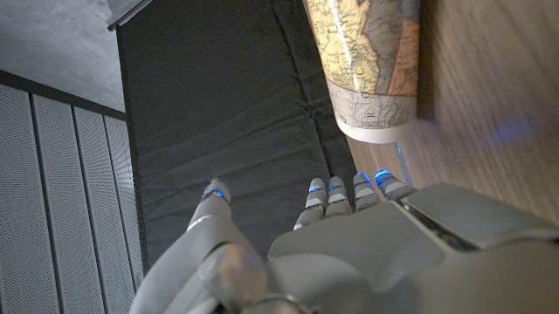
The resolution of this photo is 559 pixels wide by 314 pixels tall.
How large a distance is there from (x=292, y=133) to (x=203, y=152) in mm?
358

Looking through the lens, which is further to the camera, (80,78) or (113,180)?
(113,180)

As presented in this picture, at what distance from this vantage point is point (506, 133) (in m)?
0.12

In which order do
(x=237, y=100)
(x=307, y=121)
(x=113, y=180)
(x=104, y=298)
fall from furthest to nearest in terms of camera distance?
(x=113, y=180)
(x=104, y=298)
(x=237, y=100)
(x=307, y=121)

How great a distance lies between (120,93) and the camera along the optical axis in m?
1.42

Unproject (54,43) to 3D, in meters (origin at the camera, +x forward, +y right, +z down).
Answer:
(1.001, -1.166, -0.587)

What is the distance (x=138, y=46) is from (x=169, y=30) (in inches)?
7.11

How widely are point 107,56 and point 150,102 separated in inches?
25.02

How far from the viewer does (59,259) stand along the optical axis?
1.06 meters

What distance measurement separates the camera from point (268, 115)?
689mm

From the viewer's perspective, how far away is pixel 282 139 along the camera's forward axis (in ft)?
2.19

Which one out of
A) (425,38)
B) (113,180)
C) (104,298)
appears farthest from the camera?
(113,180)

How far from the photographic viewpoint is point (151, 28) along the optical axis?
0.89 metres

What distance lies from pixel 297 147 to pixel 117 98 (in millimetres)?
1568

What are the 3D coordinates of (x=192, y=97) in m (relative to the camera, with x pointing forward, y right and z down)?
(0.786, -0.357, -0.260)

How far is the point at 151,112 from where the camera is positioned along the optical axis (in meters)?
0.84

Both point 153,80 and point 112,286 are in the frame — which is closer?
point 153,80

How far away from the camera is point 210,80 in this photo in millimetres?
769

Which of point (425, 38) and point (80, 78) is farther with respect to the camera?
point (80, 78)

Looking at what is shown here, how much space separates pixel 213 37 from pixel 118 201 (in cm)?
133.3

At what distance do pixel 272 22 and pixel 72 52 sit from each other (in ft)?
3.86

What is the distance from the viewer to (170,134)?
80.1 centimetres

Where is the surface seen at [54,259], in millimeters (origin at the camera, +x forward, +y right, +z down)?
(1047, -1220, 461)
